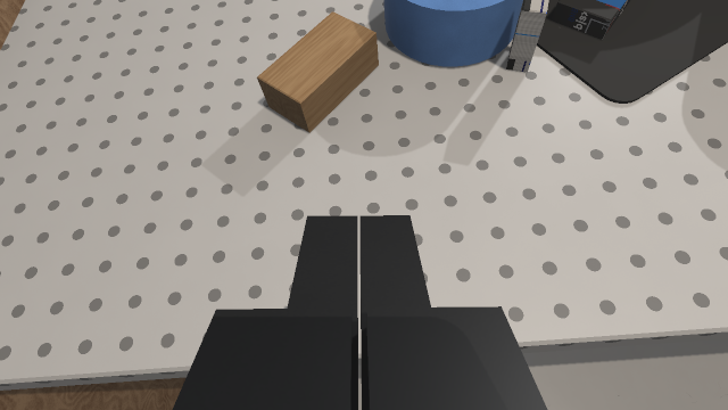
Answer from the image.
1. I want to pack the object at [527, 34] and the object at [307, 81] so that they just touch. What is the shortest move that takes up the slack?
9.5 centimeters.
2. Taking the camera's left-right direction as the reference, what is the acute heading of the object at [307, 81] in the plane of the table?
51°.
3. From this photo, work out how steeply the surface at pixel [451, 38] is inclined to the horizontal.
90°.
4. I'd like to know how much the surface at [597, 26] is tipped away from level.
90°.
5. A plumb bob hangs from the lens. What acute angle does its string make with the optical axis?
29°.
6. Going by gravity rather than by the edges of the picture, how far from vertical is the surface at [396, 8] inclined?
0°.
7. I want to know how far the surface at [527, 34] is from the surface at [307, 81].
15.1 centimeters.
